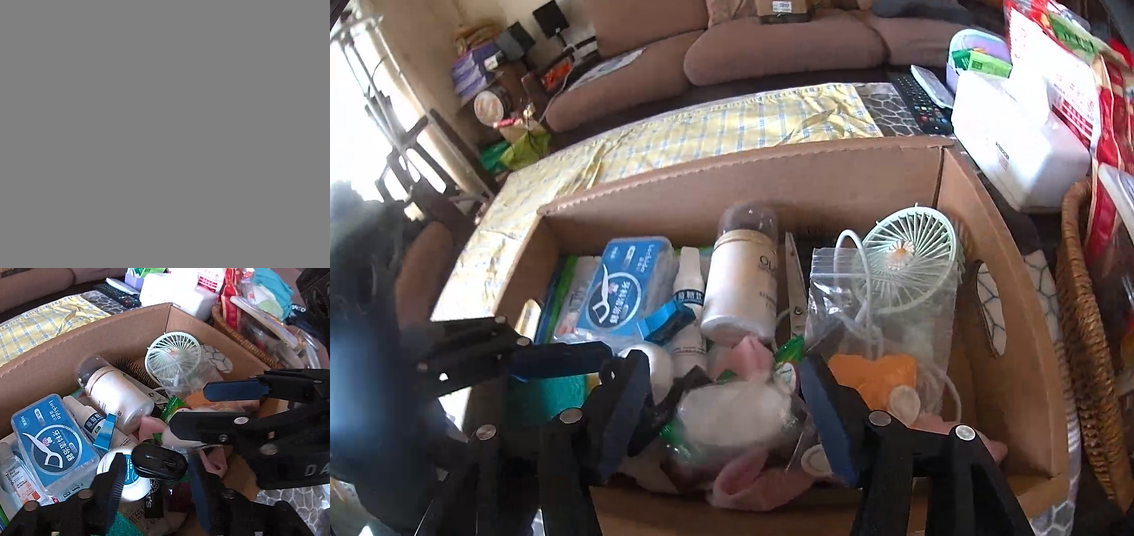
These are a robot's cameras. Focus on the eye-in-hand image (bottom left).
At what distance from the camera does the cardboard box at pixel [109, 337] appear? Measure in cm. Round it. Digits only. 22
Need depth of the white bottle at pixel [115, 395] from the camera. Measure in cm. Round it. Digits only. 19
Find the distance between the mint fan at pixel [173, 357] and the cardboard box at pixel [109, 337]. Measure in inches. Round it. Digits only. 4
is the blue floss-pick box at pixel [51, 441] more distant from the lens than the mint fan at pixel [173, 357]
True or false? false
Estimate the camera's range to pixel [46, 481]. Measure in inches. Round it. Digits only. 5
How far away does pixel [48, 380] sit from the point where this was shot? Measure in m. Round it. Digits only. 0.18
